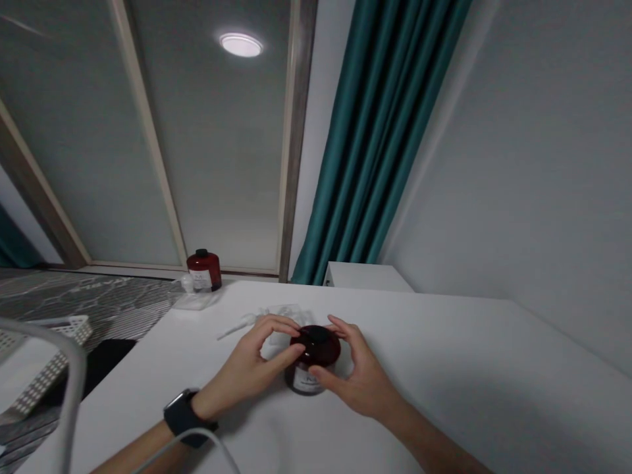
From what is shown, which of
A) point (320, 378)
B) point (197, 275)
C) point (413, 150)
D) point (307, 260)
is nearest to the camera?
point (320, 378)

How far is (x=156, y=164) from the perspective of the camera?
1200mm

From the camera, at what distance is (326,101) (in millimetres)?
1010

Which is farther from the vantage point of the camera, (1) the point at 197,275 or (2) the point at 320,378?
(1) the point at 197,275

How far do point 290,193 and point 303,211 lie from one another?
0.535ft

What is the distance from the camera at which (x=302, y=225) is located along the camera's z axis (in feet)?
4.26

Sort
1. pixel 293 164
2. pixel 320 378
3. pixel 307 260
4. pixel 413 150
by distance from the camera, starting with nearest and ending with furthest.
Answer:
pixel 320 378 < pixel 413 150 < pixel 293 164 < pixel 307 260

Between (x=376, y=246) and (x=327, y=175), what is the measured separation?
0.64 m

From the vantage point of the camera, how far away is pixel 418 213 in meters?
1.20

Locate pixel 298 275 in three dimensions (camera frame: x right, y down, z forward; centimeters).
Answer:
(-13.7, 37.5, 150.6)

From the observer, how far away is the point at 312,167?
110.7 centimetres

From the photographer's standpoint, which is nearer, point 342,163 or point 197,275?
point 197,275

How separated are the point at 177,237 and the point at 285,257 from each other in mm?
907

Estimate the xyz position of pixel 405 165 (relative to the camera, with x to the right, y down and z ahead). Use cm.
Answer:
(42.2, -45.3, 104.8)

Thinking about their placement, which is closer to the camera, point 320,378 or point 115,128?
point 320,378

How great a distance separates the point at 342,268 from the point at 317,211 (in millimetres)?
476

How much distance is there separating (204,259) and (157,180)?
1.20m

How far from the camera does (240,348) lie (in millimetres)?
252

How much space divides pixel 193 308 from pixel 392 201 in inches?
43.27

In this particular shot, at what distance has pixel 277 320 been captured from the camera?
0.936 ft

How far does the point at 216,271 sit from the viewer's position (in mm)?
507

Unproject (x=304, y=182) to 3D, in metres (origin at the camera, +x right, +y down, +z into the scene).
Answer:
(-0.070, -0.400, 1.160)

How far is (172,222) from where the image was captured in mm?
1462
